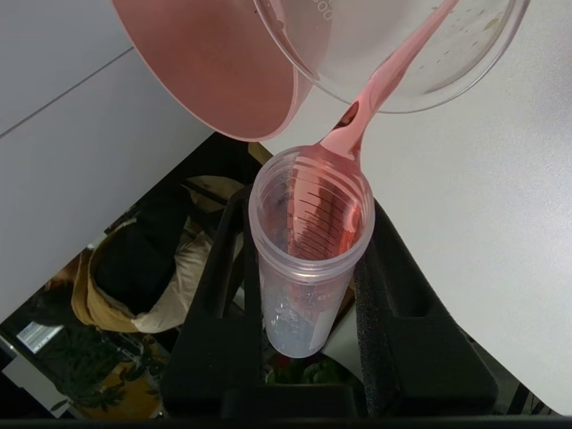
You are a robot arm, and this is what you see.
Which sits further from the lens, pixel (77, 286) or pixel (382, 124)? Answer in a sentence.

Pixel (77, 286), it's more distant.

distance from pixel (207, 357) to pixel (199, 229)? Tell me briefly.

Best guess: 911 mm.

What depth does the camera see pixel (51, 52) at? Tell me briefly.

Around 318 mm.

